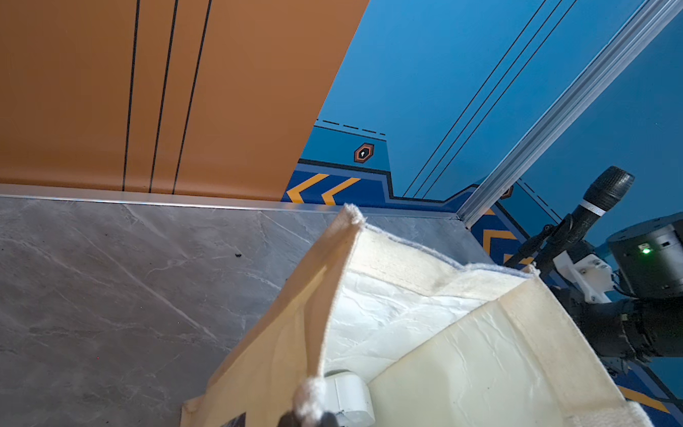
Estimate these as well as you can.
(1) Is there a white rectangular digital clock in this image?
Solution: no
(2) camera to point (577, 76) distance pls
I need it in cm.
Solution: 85.3
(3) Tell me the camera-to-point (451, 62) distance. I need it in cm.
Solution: 65.9
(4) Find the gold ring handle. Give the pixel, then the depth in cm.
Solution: no gold ring handle visible
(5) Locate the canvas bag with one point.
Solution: (413, 266)
